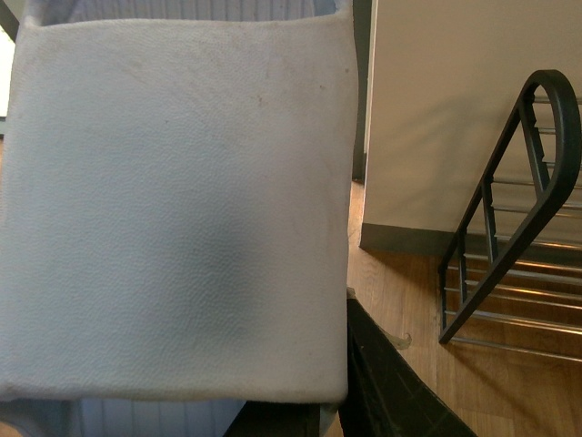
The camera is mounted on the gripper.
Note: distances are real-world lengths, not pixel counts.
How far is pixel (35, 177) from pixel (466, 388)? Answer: About 76cm.
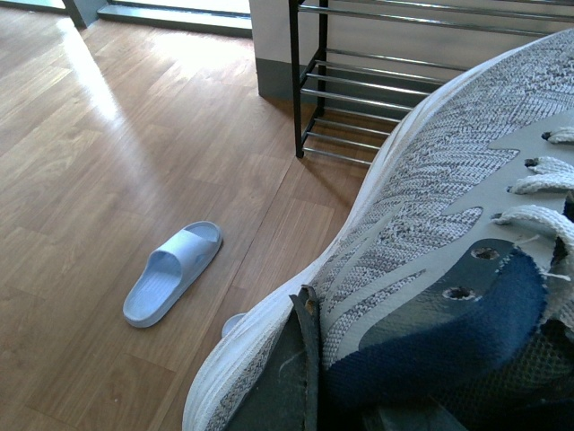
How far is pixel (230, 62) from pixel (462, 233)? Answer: About 132cm.
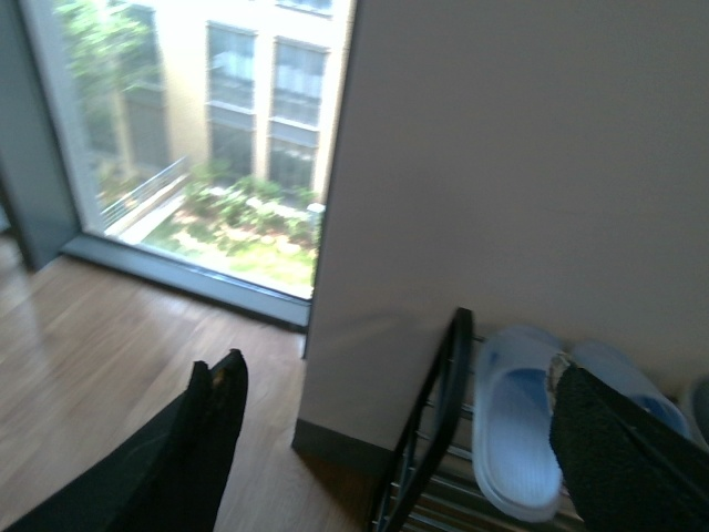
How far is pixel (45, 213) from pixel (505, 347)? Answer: About 117cm.
